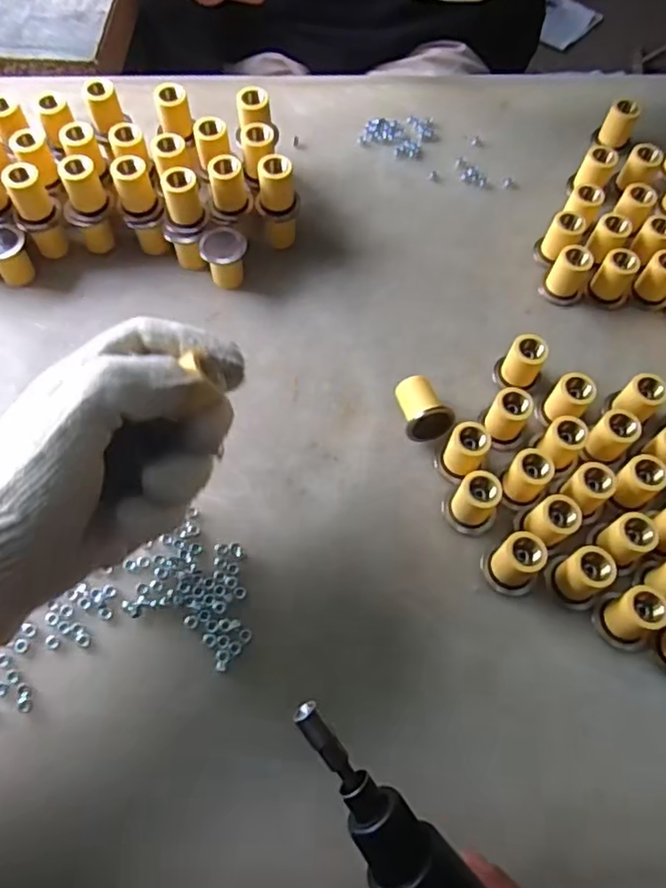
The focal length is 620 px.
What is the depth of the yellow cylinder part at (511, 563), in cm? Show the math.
Endpoints: (492, 588), (541, 541)
Physical span ≈ 3.6 cm
Span in pixels = √((541 − 492)² + (588 − 541)²) = 68 px
Distance from the camera = focal length × physical span / span in pixels = 620 × 3.6 / 68 = 32.8 cm
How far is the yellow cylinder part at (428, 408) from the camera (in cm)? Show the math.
Endpoints: (415, 375), (435, 440)
Physical span ≈ 4.2 cm
Span in pixels = √((435 − 415)² + (440 − 375)²) = 68 px
Distance from the camera = focal length × physical span / span in pixels = 620 × 4.2 / 68 = 38.3 cm
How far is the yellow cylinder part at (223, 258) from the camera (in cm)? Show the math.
Endpoints: (224, 226), (224, 289)
Physical span ≈ 4.3 cm
Span in pixels = 289 − 226 = 63 px
Distance from the camera = focal length × physical span / span in pixels = 620 × 4.3 / 63 = 42.3 cm
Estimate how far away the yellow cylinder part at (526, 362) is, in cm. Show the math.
Endpoints: (538, 336), (506, 386)
Physical span ≈ 3.8 cm
Span in pixels = √((538 − 506)² + (386 − 336)²) = 59 px
Distance from the camera = focal length × physical span / span in pixels = 620 × 3.8 / 59 = 39.9 cm
